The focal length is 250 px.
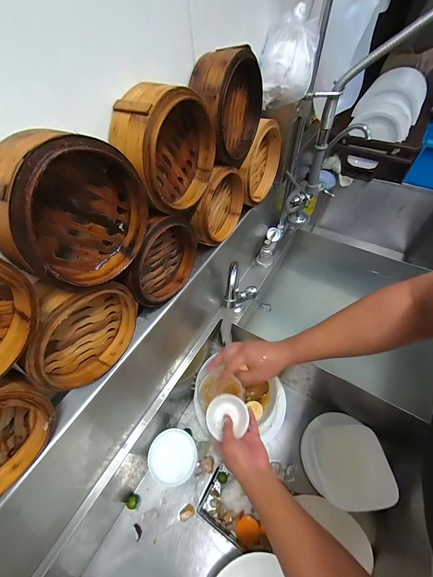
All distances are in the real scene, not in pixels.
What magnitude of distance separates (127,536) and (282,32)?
1.06 m

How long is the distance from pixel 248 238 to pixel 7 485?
0.67 m

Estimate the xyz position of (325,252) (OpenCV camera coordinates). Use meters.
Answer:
(0.372, -0.124, 0.845)

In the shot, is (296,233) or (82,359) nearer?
(82,359)

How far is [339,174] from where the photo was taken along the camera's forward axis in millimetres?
1007

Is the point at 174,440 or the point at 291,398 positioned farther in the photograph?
the point at 291,398

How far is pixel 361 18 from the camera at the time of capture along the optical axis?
53.9cm

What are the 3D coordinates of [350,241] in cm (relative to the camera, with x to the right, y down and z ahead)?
(66.3, -23.0, 122.2)

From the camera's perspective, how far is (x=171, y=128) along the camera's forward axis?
31.6 centimetres

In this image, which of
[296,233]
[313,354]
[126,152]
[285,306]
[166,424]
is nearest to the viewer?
[126,152]

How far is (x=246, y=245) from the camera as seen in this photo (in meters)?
0.74

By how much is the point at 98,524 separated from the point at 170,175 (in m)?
0.72

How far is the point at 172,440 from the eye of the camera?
22.71 inches

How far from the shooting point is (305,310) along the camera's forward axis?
932mm

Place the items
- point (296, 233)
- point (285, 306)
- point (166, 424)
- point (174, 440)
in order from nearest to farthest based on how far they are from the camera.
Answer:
point (174, 440) < point (166, 424) < point (296, 233) < point (285, 306)

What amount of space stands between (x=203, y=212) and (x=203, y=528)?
685 millimetres

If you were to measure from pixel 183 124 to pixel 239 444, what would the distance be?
21.74 inches

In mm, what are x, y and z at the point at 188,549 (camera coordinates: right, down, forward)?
(-62, 569, 538)

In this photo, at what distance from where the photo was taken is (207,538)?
21.60 inches

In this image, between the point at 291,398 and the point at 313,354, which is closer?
the point at 313,354

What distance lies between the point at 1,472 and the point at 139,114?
1.391 feet

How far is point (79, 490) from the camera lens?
610 millimetres

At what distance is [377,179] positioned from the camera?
95.9 cm
